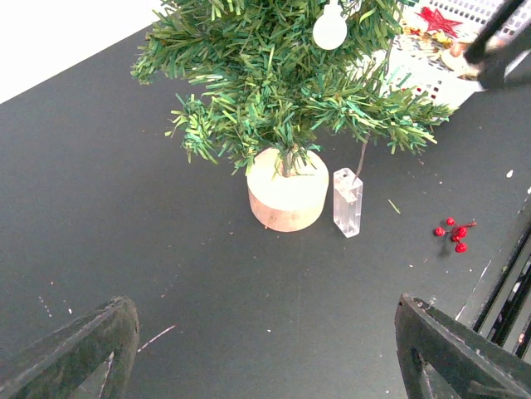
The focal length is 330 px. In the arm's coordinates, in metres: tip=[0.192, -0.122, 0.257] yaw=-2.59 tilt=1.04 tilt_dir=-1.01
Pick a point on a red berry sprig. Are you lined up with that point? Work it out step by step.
Red berry sprig: at (458, 233)
Where the gripper would land if lowered straight down: (273, 388)
Error right in the picture ≈ 0.213 m
Error up in the picture ≈ 0.158 m
Picture right, in the arm's axes = (cos(yaw), sin(yaw)) = (cos(-2.59), sin(-2.59)) = (-0.852, -0.524)
Picture up, in the arm's axes = (-sin(yaw), cos(yaw)) = (0.524, -0.852)
Move = error right × picture right + error up × picture up = 0.213 × (-0.852, -0.524) + 0.158 × (0.524, -0.852) = (-0.099, -0.246) m
New position = tip + move = (0.192, -0.122) + (-0.099, -0.246) = (0.093, -0.368) m
Length of the move = √((-0.099)² + (-0.246)²) = 0.265 m
Lined up (within 0.02 m)? 0.265 ≥ 0.02, so no
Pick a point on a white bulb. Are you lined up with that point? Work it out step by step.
White bulb: at (330, 25)
Where the gripper would land if lowered straight down: (273, 388)
Error right in the picture ≈ 0.027 m
Error up in the picture ≈ 0.122 m
Picture right, in the arm's axes = (cos(yaw), sin(yaw)) = (cos(-2.59), sin(-2.59)) = (-0.852, -0.524)
Picture up, in the arm's axes = (-sin(yaw), cos(yaw)) = (0.524, -0.852)
Move = error right × picture right + error up × picture up = 0.027 × (-0.852, -0.524) + 0.122 × (0.524, -0.852) = (0.041, -0.118) m
New position = tip + move = (0.192, -0.122) + (0.041, -0.118) = (0.233, -0.240) m
Length of the move = √(0.041² + (-0.118)²) = 0.125 m
Lined up (within 0.02 m)? 0.125 ≥ 0.02, so no
